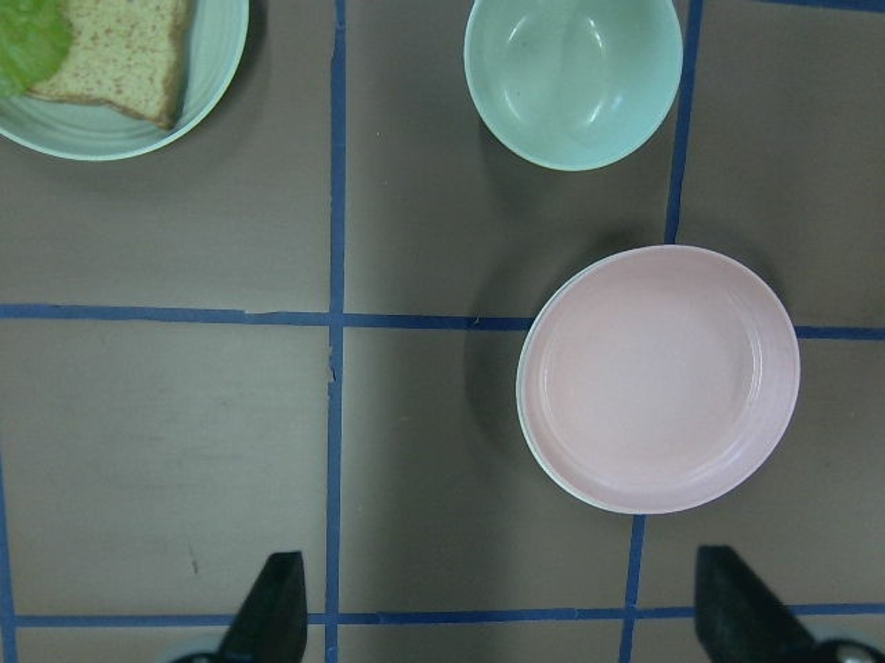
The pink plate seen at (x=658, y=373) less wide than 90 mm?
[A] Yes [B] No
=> [B] No
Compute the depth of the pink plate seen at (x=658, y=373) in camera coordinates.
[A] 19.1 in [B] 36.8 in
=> [A] 19.1 in
